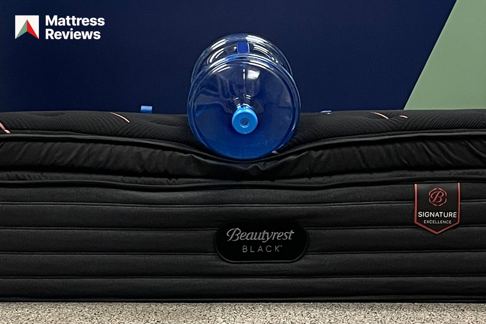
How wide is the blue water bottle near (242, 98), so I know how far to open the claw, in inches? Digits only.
11.1
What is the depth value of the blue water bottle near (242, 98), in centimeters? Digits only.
186.5
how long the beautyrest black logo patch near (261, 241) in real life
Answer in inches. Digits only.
8.2
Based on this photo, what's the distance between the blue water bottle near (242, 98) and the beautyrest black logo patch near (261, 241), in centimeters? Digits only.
32.8
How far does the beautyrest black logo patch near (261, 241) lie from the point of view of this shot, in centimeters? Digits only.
189.4
